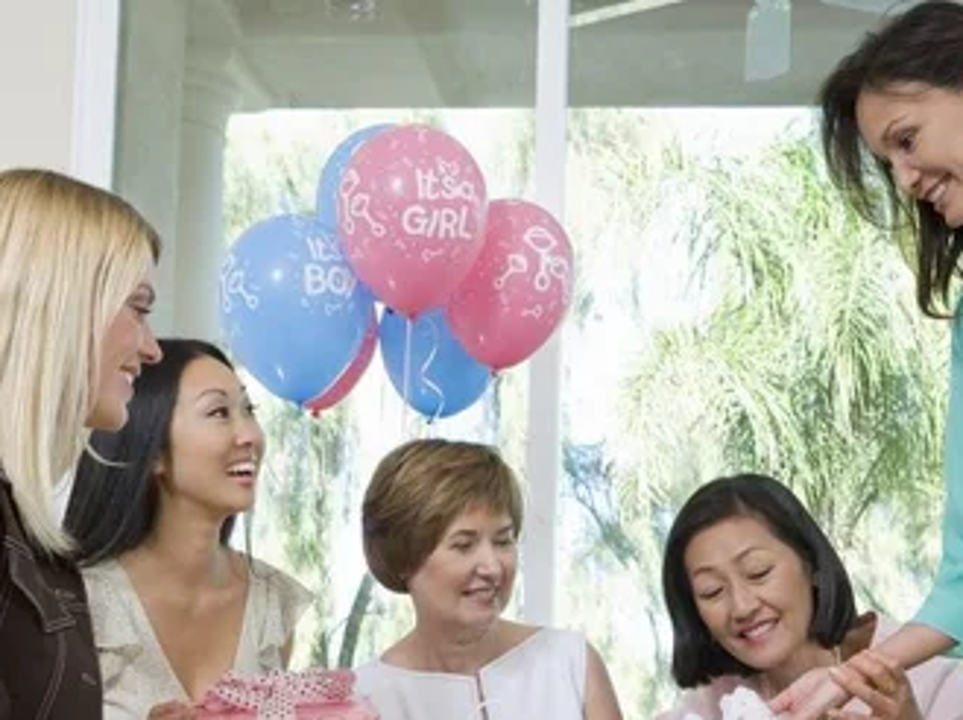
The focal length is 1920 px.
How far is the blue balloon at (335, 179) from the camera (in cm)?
344.3
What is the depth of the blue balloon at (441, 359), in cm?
346.5
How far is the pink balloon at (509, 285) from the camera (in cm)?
335.7
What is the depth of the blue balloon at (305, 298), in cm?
323.2
